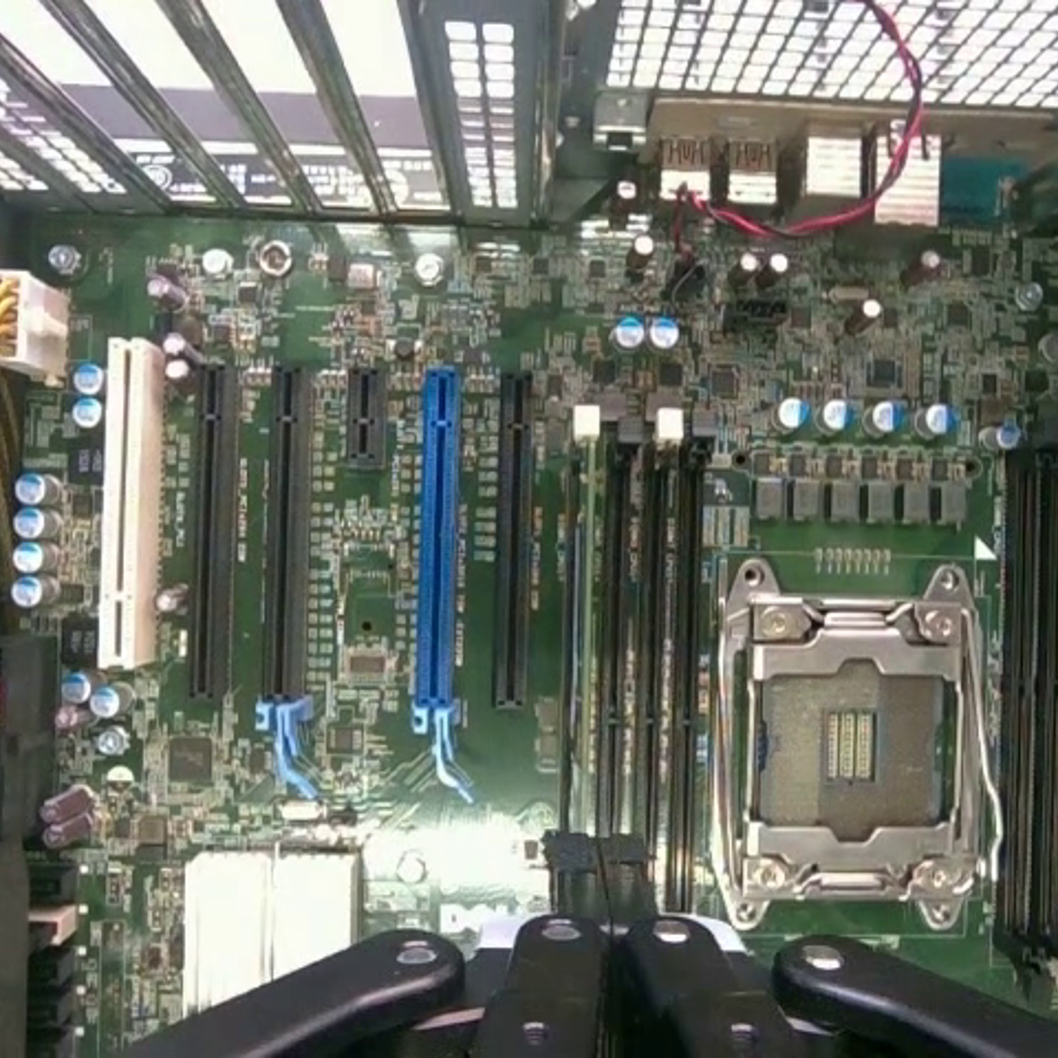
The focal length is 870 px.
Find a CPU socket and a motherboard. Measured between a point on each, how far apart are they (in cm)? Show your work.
CPU socket: at (851, 772), depth ~ 24.2 cm
Motherboard: at (446, 545), depth ~ 23.6 cm
Offset in the image plane ~ 12.9 cm
Depth offset = 24.2 - 23.6 = 0.6 cm
Straight-line distance = sqrt(offset in the image plane**2 + depth offset**2) = sqrt(12.9**2 + 0.6**2) = 12.9 cm
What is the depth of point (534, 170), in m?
0.209
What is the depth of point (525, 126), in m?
0.185
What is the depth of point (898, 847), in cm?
24.0
